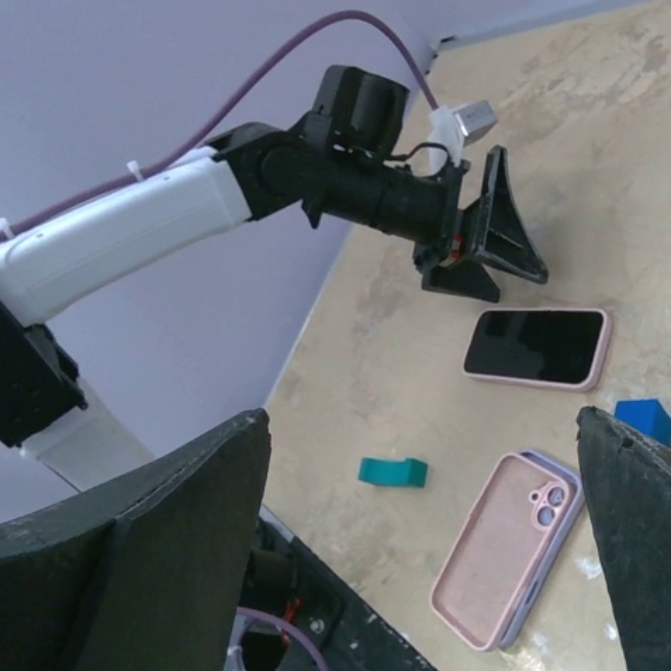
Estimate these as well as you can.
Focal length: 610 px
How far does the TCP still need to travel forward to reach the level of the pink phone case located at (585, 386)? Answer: 0.248 m
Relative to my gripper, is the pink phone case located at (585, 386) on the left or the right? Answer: right
